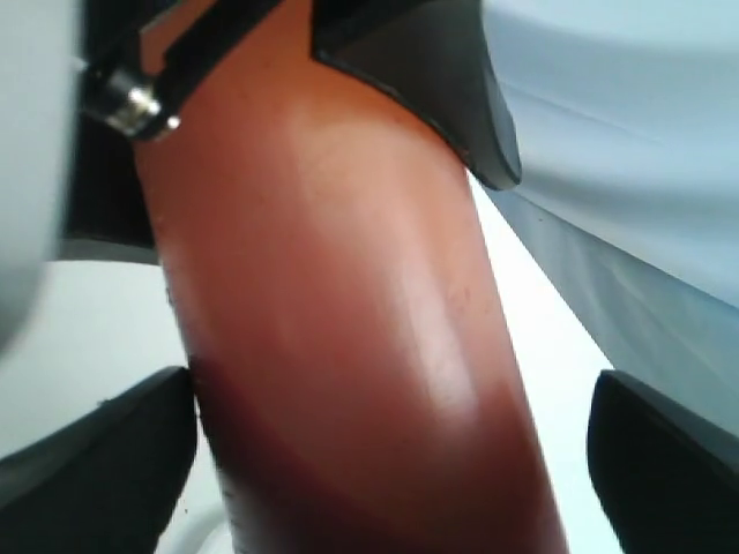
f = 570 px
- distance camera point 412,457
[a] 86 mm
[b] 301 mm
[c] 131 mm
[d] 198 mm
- a
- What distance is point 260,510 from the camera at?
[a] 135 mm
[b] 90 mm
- b
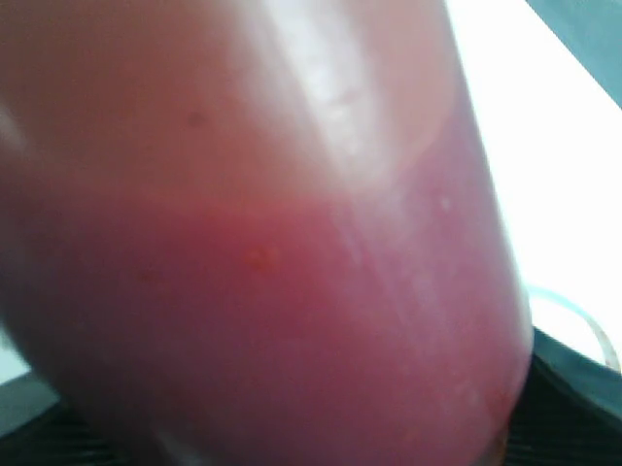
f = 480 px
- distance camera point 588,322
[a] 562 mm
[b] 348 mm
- b
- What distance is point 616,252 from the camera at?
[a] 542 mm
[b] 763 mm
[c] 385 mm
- c
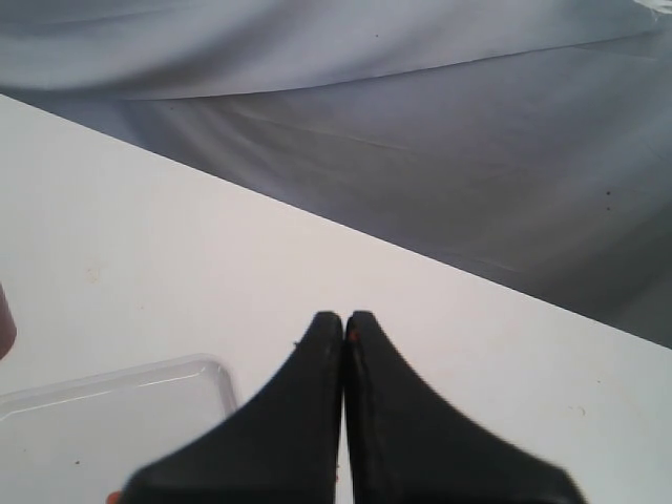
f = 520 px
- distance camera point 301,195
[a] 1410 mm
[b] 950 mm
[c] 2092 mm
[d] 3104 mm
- a
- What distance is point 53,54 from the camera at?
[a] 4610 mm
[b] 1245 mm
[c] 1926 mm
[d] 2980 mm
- b
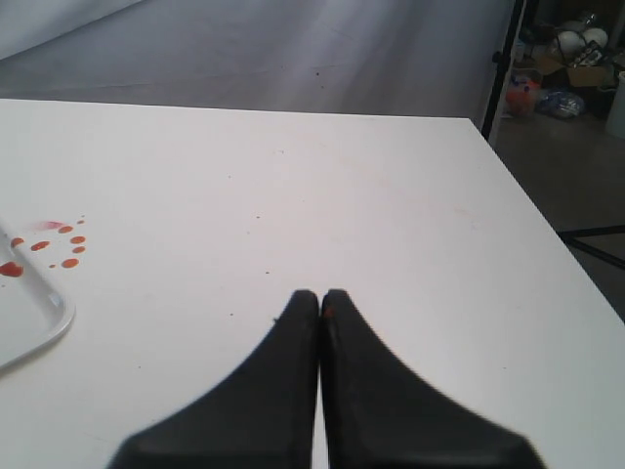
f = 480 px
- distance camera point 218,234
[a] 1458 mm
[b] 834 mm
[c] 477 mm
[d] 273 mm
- c
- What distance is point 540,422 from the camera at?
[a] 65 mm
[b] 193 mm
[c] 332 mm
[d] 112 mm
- c
